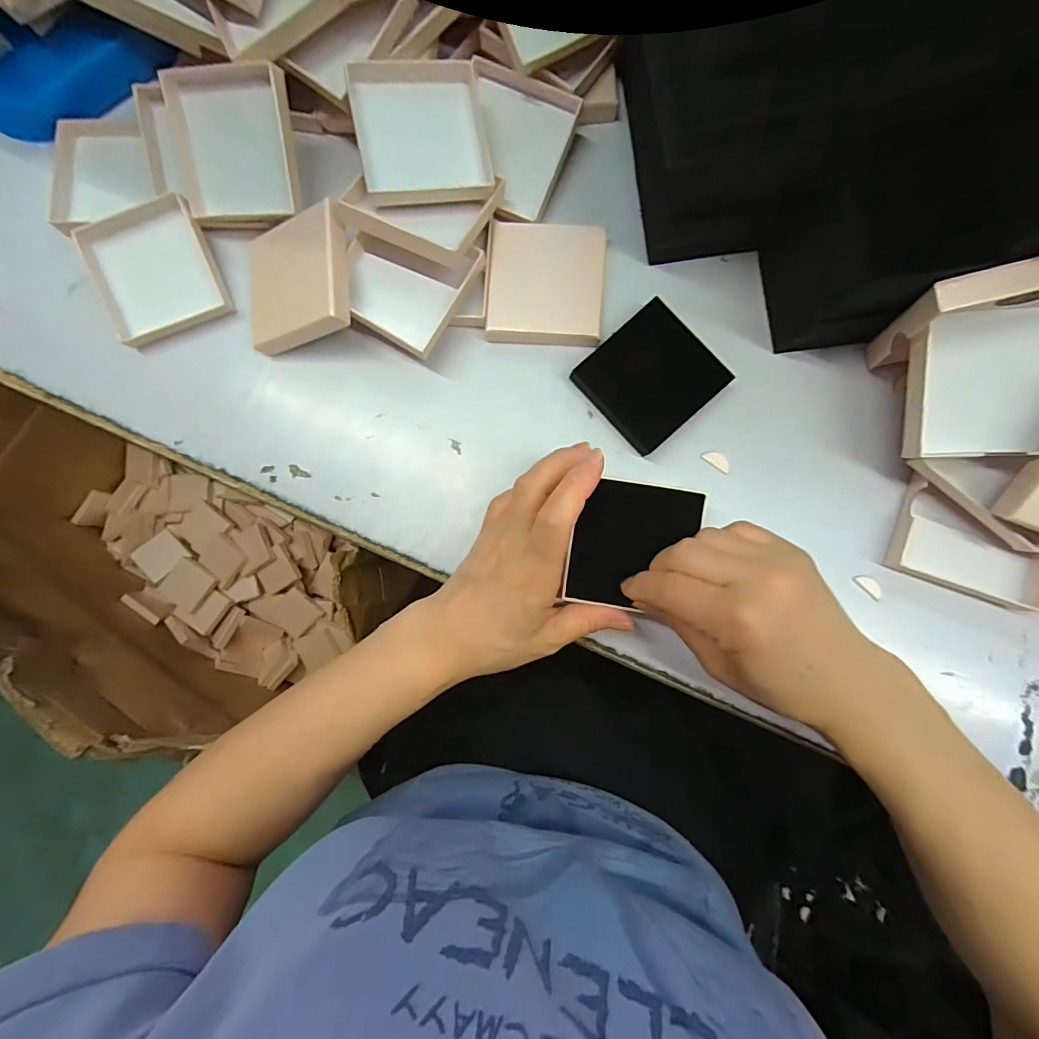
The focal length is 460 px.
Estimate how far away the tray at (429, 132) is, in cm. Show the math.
Edges: (354, 131), (484, 131)
Real span ~ 8.1 cm
Apparent span = 484 - 354 = 130 px
Depth = focal length * real span / apparent span = 460 * 8.1 / 130 = 28.7 cm
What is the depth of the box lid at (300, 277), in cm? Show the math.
Edges: (327, 199), (266, 355)
Real span ~ 10.7 cm
Apparent span = sqrt((327 - 266)**2 + (355 - 199)**2) = 168 px
Depth = focal length * real span / apparent span = 460 * 10.7 / 168 = 29.3 cm
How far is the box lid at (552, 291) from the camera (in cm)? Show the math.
Edges: (545, 223), (545, 344)
Real span ~ 7.9 cm
Apparent span = 344 - 223 = 121 px
Depth = focal length * real span / apparent span = 460 * 7.9 / 121 = 30.0 cm
